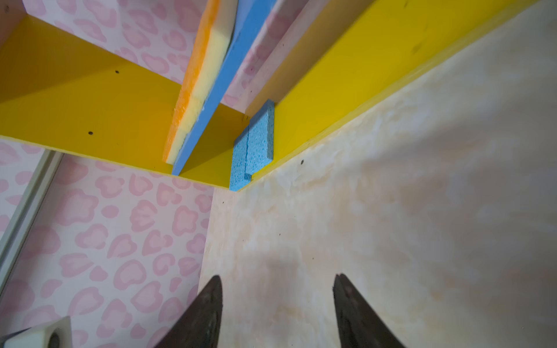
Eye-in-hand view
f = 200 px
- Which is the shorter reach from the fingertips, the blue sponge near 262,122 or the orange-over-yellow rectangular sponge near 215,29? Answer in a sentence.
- Of the blue sponge near 262,122 and the orange-over-yellow rectangular sponge near 215,29, the fingers are closer to the orange-over-yellow rectangular sponge.
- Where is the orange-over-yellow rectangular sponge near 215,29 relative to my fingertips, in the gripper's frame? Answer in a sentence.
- The hand-frame displacement from the fingertips to the orange-over-yellow rectangular sponge near 215,29 is 0.043 m left, 0.112 m up and 0.112 m forward.
